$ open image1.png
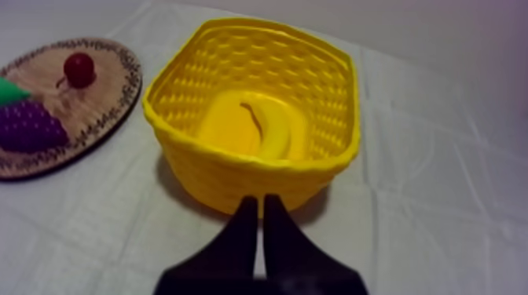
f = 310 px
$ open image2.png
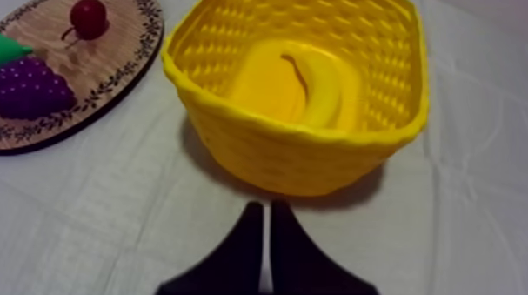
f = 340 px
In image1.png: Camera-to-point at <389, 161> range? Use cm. 38.8cm.
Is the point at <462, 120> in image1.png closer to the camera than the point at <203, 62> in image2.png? Nope.
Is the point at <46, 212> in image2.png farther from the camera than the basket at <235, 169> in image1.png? Yep.
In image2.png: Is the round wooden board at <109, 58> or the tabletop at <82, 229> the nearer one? The tabletop.
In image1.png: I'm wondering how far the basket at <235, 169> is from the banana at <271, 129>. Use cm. 17.3cm.
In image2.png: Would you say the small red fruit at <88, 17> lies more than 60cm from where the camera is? Nope.
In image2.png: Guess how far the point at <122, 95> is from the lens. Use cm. 31.8cm.
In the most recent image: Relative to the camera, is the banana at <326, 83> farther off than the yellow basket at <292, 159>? Yep.
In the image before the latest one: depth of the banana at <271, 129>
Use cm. 37.4cm.
